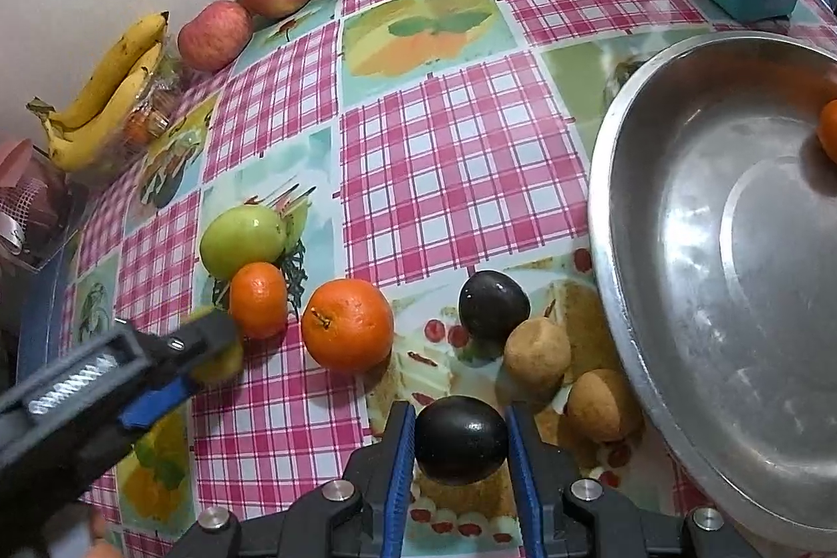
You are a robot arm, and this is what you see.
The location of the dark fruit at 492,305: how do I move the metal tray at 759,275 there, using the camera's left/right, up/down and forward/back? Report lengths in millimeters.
116 mm to the left, 13 mm down and 12 mm forward
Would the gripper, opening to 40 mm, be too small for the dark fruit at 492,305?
no
